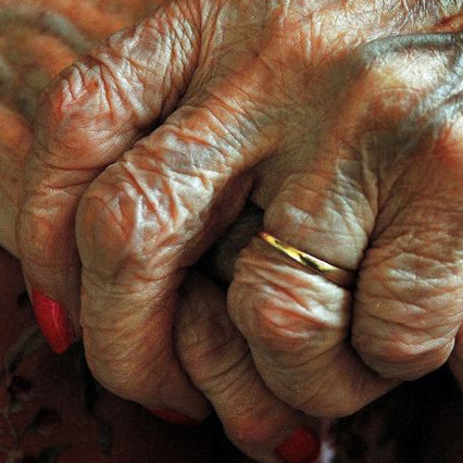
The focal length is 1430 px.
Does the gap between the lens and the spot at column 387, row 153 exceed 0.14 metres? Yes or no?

Yes

